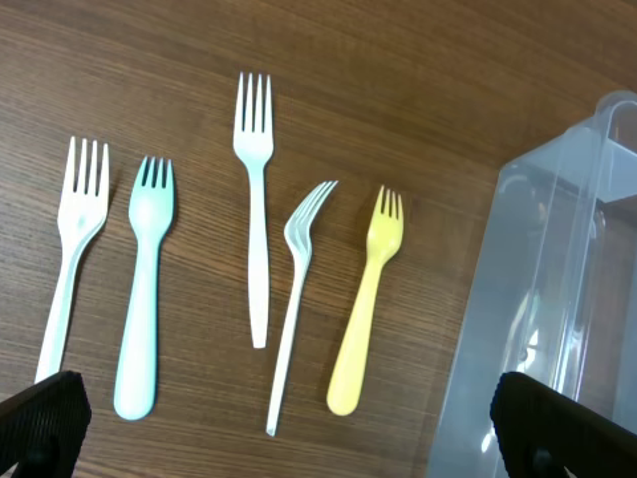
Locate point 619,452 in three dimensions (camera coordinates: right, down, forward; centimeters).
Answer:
(4.3, 3.0, 6.3)

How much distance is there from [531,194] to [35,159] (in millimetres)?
326

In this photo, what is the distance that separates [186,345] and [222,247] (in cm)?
6.5

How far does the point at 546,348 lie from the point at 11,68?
355 millimetres

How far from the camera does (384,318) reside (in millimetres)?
305

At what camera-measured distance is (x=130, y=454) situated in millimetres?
240

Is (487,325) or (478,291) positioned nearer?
(487,325)

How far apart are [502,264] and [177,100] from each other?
25.2cm

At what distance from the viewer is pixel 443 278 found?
1.070 feet

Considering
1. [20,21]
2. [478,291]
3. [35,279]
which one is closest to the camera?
[35,279]

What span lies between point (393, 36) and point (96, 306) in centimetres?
29.7

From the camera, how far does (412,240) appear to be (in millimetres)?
323

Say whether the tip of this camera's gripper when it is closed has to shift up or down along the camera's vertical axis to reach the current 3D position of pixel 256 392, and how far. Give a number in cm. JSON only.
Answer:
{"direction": "down", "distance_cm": 6.2}

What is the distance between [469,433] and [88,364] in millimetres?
238

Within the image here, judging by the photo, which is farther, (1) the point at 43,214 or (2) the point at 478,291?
(2) the point at 478,291

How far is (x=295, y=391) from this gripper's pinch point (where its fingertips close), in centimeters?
19.3

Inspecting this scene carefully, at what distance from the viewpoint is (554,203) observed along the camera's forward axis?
281 mm

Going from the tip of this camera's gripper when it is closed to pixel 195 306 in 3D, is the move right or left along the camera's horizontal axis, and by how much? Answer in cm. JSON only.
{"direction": "left", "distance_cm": 7.0}

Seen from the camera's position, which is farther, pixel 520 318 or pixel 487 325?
pixel 487 325

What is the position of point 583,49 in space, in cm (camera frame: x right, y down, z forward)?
(24.9, -17.8, 41.7)

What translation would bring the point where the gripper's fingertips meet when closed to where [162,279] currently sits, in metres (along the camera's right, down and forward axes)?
(-0.090, -0.009, 0.166)

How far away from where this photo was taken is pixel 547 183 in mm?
295

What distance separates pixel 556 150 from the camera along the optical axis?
0.300 metres

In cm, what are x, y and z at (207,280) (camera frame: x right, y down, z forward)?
(-7.0, 2.7, 27.0)

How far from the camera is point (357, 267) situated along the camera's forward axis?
0.305m

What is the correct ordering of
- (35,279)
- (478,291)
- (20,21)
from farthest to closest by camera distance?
(478,291)
(20,21)
(35,279)

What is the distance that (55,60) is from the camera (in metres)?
0.262
